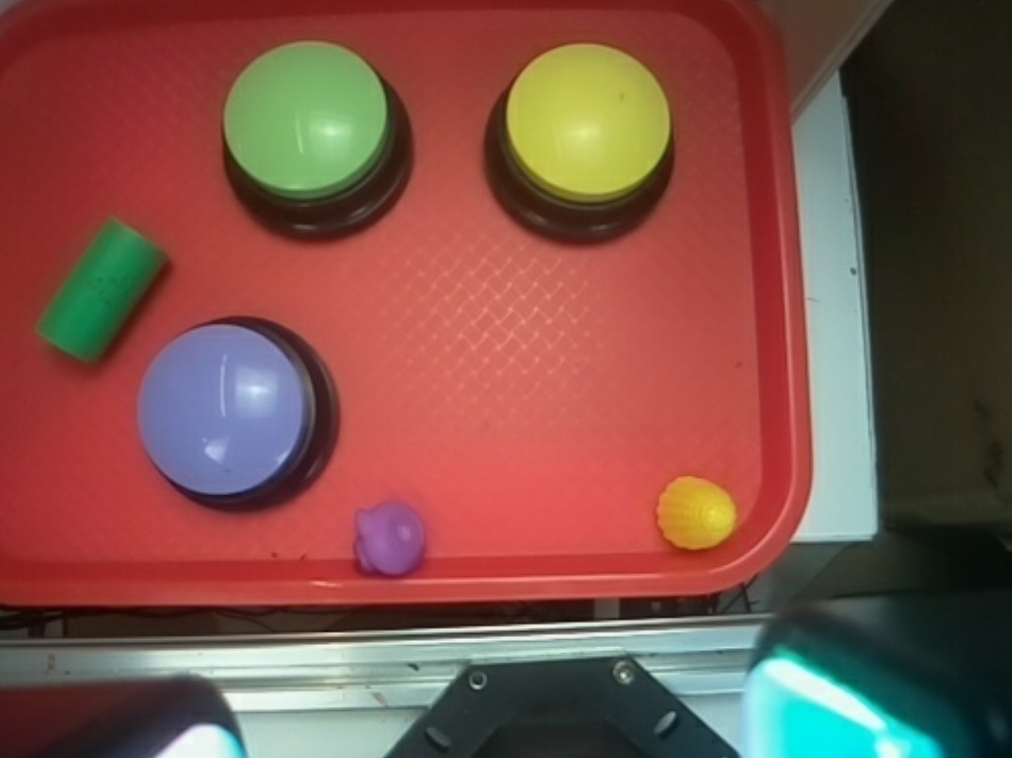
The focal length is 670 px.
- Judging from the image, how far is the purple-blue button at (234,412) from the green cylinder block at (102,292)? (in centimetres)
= 8.4
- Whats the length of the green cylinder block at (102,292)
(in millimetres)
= 62
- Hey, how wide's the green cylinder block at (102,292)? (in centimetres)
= 3.0
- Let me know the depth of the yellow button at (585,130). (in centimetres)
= 28.0
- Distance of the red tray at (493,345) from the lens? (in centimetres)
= 31.0
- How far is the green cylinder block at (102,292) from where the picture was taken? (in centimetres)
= 28.5
